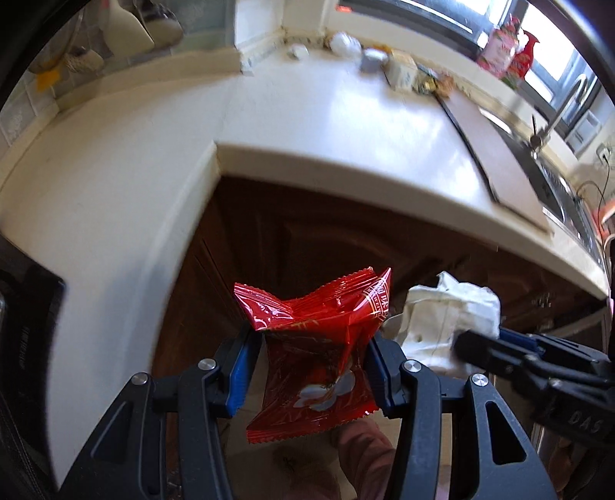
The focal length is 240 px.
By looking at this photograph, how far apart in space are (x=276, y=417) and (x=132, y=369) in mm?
104

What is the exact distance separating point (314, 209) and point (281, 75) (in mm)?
217

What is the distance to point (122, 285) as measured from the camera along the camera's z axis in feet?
0.40

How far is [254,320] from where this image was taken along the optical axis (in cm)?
9.2

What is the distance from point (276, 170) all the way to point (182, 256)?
110 millimetres

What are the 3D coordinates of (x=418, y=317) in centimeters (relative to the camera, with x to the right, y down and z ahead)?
(6.5, 3.3, 12.4)

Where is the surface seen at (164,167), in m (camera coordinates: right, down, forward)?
(-0.122, -0.080, 0.167)

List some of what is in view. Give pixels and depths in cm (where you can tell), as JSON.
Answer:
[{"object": "pinkish sleeve", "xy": [361, 453]}, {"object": "red snack wrapper", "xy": [318, 357], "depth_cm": 10.0}, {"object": "countertop", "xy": [346, 127], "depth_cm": 21.7}]

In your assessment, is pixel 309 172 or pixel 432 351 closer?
pixel 432 351

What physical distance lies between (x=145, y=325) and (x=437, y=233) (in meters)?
0.30

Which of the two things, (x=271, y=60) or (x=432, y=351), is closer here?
(x=432, y=351)

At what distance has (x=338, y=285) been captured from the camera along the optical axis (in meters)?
0.11

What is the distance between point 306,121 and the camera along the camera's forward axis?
21.2 cm

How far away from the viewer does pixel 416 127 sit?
0.808 ft

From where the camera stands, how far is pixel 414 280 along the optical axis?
35.6cm

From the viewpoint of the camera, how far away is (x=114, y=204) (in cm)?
14.6

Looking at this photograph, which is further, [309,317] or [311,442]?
[311,442]

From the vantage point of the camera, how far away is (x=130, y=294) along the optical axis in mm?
122
